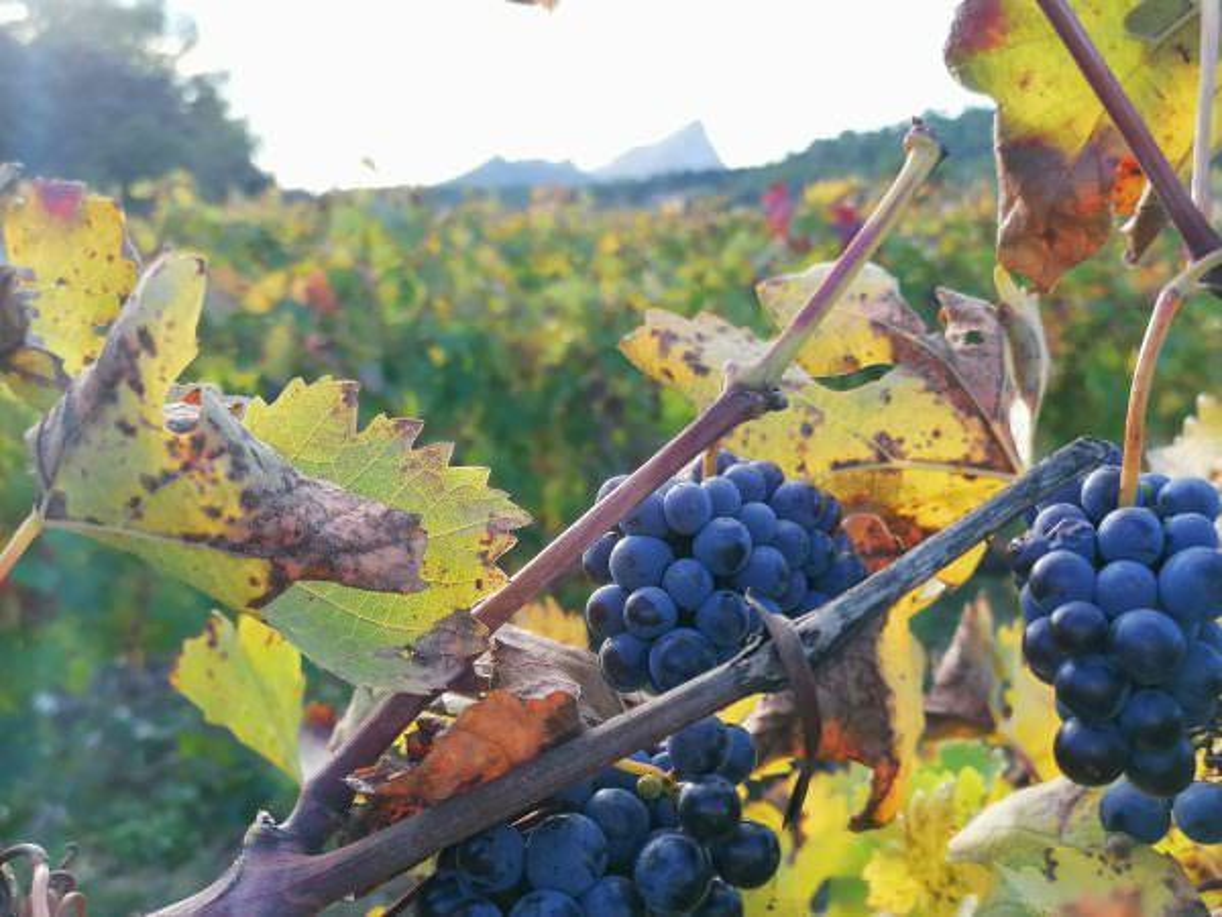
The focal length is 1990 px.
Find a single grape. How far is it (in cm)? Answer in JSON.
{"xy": [620, 824], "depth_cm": 38.6}
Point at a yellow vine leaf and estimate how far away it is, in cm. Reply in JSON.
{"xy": [200, 471], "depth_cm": 36.0}
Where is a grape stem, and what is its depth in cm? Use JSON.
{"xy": [618, 502], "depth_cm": 40.1}
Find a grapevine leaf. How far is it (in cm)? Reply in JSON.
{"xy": [872, 465], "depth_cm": 49.5}
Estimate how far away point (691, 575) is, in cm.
41.4
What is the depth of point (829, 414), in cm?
49.1
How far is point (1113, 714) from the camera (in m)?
0.401
